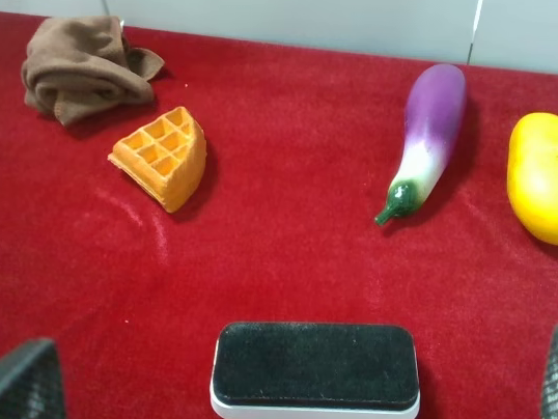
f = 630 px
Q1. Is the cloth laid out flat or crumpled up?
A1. The cloth is crumpled up.

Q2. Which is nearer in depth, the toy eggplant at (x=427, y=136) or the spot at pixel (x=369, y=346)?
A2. the spot at pixel (x=369, y=346)

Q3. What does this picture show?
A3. A red fabric-covered surface holds a crumpled brown cloth, a waffle piece, a purple and white eggplant, a rounded yellow object and a white block with a dark top, with parts of a gripper at the lower edges.

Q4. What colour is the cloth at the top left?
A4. The cloth is brown.

